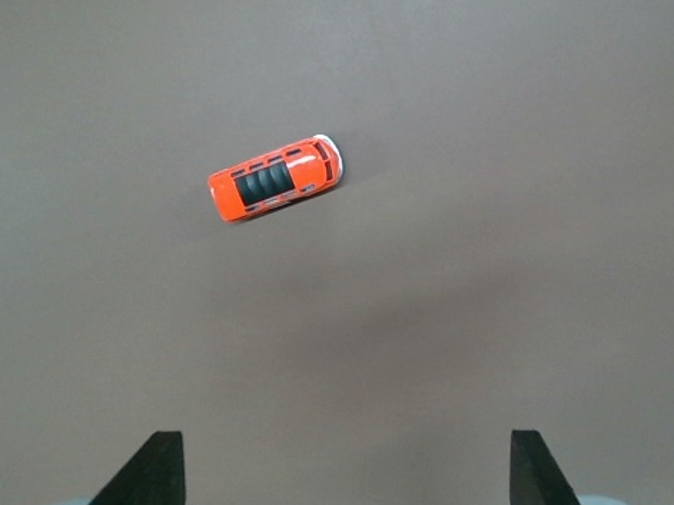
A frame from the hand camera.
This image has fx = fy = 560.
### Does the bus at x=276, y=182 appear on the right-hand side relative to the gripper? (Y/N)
N.

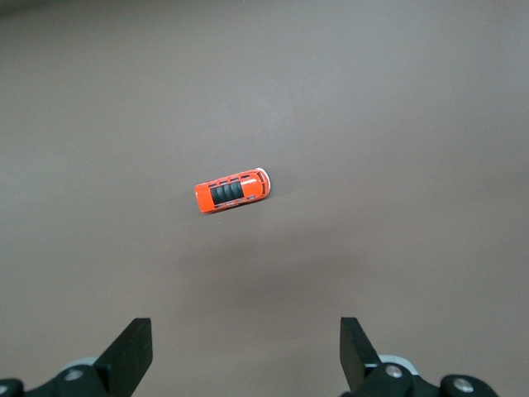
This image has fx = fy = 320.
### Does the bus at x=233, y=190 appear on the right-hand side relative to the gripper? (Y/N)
N.

